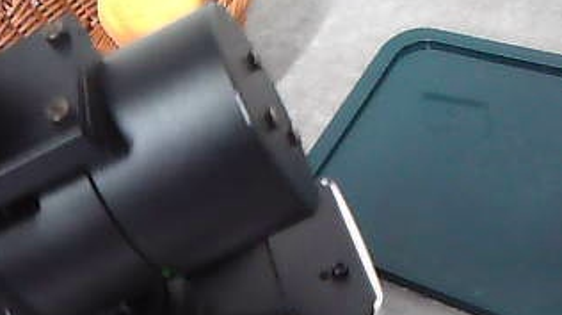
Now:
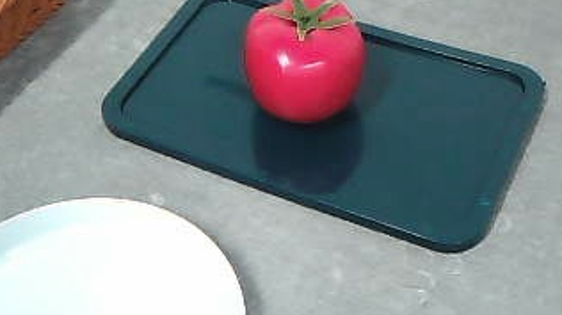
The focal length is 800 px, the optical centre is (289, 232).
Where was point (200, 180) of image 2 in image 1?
[396, 302]
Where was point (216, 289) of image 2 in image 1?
out of view
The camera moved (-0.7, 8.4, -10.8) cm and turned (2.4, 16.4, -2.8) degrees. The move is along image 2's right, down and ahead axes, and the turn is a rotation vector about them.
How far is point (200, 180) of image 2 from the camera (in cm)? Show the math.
In image 1: (396, 302)
Lens distortion: small
Corrected for the turn = (396, 302) rotated by (-2.4, -16.4, 2.8) degrees = (161, 336)
Shift in y = 336 - 180 = 156 px
Pixels from centre = 336 - 232 = 104 px
Depth = (focal length × move down - pixels from centre × move ahead) / shift = (800 × 8.4 - 104 × (-10.8)) / 156 = (6720 - (-1123.2)) / 156 = 7843.2 / 156 = 50.3 cm
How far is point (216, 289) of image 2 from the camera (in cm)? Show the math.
In image 1: out of view, so can't triangulate
Estimated depth ≈ 44.4 cm
